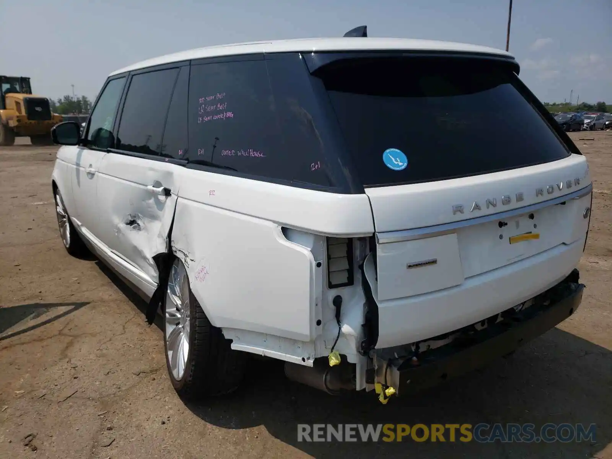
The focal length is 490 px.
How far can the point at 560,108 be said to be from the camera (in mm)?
78250

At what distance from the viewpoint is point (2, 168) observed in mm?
16047

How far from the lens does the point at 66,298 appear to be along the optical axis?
473 centimetres

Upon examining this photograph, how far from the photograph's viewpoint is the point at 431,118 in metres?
2.37

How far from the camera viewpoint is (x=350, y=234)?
196 cm

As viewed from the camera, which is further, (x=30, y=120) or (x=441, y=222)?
(x=30, y=120)

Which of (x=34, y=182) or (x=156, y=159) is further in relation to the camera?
(x=34, y=182)

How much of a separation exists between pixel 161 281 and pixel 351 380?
59.8 inches

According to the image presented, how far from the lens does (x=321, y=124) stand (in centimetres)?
213

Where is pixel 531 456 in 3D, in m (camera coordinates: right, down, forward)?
(1.17, 1.17, 2.54)

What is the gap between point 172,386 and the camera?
322 centimetres

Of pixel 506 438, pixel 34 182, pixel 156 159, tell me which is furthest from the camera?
pixel 34 182

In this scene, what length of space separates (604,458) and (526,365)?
3.06ft

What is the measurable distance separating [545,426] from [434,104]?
189 centimetres

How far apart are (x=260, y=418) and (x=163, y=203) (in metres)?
1.41

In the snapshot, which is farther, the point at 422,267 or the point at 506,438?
the point at 506,438

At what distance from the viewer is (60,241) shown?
22.3 feet

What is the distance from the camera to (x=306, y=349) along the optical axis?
7.18 ft

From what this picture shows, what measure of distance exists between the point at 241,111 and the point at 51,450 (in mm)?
2074

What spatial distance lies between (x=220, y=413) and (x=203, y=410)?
0.11m

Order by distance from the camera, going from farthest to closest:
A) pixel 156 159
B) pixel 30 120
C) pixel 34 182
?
pixel 30 120 → pixel 34 182 → pixel 156 159

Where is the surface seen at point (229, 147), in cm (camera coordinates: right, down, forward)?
(-41, -43, 261)

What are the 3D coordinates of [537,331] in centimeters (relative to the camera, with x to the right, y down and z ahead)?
(122, 54, 260)
